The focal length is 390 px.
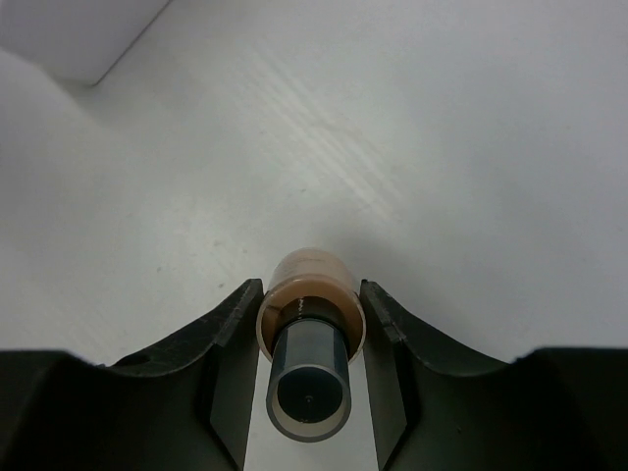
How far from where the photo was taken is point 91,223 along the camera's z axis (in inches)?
9.18

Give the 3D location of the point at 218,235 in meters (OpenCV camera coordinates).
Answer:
(-0.054, 0.001, 0.227)

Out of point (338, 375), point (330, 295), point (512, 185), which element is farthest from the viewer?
point (512, 185)

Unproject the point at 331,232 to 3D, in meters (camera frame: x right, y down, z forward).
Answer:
(0.012, -0.001, 0.222)

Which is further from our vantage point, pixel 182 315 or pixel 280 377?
pixel 182 315

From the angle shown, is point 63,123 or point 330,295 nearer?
point 330,295

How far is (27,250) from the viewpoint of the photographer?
0.778 ft

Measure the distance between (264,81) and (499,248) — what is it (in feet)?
0.536

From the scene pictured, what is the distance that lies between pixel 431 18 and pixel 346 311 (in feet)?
0.610

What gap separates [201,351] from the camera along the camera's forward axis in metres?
0.078

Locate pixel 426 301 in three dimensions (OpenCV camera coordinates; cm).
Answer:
(6.6, 3.9, 22.0)

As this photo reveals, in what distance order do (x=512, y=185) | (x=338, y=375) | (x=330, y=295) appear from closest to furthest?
(x=338, y=375) < (x=330, y=295) < (x=512, y=185)

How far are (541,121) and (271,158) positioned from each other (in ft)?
0.496

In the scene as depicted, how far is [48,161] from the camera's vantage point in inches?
9.19

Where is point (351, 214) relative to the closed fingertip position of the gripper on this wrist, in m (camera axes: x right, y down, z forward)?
(0.023, -0.032, 0.072)

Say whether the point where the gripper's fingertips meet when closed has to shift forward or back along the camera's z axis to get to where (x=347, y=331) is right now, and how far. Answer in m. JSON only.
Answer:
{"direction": "back", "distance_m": 0.057}

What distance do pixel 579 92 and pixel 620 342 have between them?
0.460 ft

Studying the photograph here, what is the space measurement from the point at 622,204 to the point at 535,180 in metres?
0.049

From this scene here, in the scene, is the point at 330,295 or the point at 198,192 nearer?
the point at 330,295

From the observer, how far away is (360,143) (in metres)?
0.219

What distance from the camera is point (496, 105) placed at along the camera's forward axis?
21.2 centimetres

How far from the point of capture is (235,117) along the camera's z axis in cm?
22.3

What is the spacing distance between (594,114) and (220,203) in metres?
0.214

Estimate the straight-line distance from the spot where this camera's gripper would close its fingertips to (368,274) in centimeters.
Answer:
8.0

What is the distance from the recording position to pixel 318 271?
0.123 metres

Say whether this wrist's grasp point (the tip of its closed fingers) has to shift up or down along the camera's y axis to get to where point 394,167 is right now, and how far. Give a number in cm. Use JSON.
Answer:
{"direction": "up", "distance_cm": 5.8}

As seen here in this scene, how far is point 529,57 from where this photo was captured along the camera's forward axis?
20.9cm
